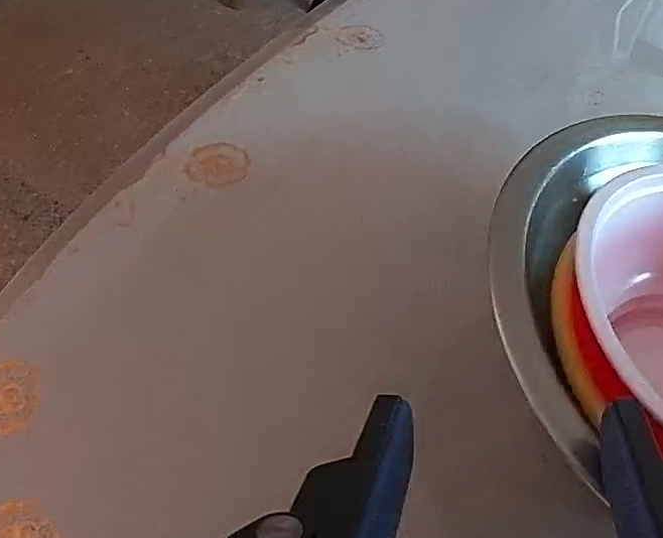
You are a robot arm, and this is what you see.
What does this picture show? It shows two dark gripper fingers over a worn grey-brown surface, next to a shiny metal bowl with colourful dishes inside it.
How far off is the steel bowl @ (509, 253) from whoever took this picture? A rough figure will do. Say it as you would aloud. One hundred fifty-four millimetres
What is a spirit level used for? It is used to check whether a surface is perfectly horizontal or vertical.
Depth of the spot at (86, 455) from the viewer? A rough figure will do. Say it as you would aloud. One hundred sixty-seven millimetres
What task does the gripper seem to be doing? It seems to be stacking or picking up bowls, though the picture doesn't make clear which.
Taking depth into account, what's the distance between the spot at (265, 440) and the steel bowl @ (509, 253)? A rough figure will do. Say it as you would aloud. Eighty-seven millimetres
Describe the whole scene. A dull, grey-brown surface with rusty or orange-brown marks fills most of the view, and a brown floor or ground shows past its edge at the top left. On the right, a shiny metal bowl holds a pale pink or white bowl along with something red and yellow-orange. Two dark gripper fingers reach in from the bottom.
